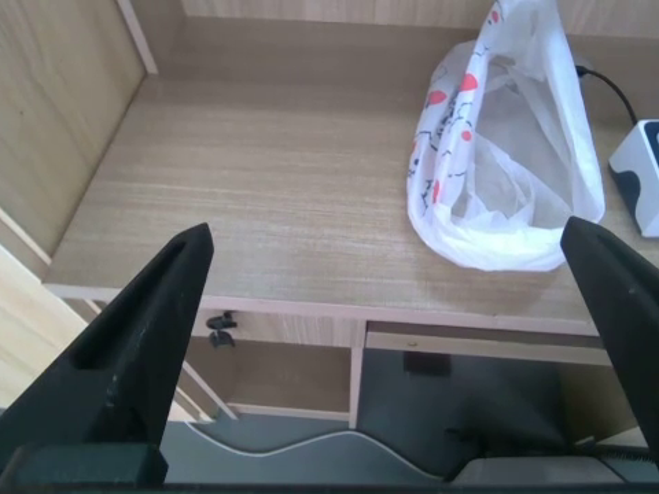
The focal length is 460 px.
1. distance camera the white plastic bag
51.6 centimeters
